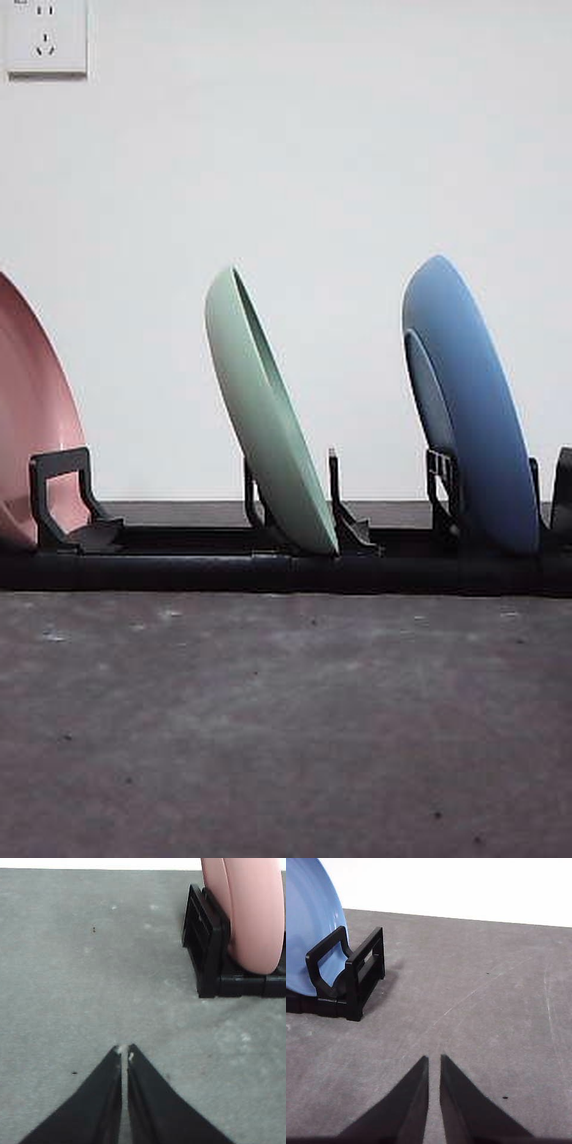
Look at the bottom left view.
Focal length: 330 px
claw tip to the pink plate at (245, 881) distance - 7.5 inches.
